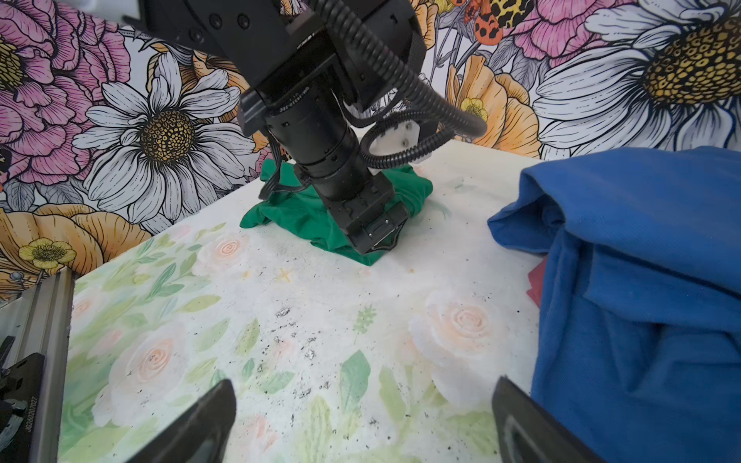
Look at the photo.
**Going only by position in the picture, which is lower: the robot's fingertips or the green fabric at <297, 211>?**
the robot's fingertips

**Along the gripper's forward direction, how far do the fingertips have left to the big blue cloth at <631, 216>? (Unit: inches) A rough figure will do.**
3in

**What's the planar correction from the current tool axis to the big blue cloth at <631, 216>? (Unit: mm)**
right: 153mm; up: 35mm

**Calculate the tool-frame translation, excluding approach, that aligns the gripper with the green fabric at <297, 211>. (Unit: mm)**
left: 101mm; down: 56mm

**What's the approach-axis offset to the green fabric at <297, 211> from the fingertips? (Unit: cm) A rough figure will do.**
33cm

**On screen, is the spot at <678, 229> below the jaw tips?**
no

